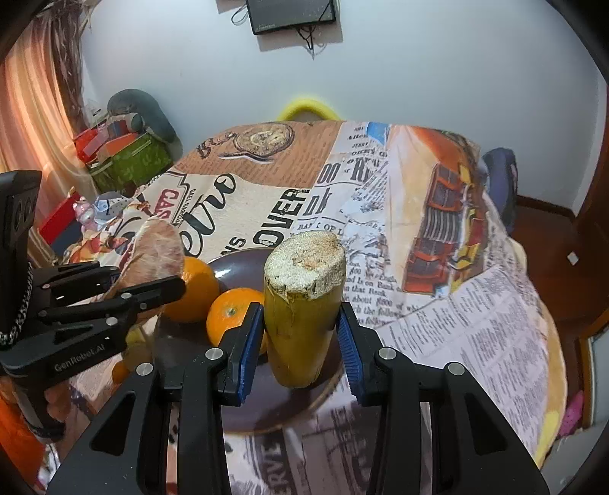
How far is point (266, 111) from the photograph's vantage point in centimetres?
111.4

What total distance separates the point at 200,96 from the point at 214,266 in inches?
52.66

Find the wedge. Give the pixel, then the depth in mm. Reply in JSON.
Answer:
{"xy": [152, 255], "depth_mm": 145}

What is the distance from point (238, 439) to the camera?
14.2cm

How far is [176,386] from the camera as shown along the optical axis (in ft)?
0.202

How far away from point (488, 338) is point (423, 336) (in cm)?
7.4

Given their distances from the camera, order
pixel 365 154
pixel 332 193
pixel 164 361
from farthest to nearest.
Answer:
pixel 365 154, pixel 332 193, pixel 164 361

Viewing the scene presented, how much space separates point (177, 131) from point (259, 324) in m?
1.638

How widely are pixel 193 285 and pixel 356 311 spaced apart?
0.154 m

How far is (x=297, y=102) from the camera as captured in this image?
1.030 m

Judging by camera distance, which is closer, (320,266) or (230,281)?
(320,266)

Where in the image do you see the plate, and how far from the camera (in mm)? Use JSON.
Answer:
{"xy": [236, 267], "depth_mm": 256}

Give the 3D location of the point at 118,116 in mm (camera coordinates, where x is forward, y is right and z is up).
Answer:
(1007, -1175, 891)

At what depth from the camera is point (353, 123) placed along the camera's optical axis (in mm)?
461

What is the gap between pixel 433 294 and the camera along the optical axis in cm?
20.7

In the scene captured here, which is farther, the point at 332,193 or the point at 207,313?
the point at 332,193

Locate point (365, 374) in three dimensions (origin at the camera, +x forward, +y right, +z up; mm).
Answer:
(69, 23, -41)

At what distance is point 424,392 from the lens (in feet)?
0.197

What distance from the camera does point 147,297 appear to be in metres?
0.127
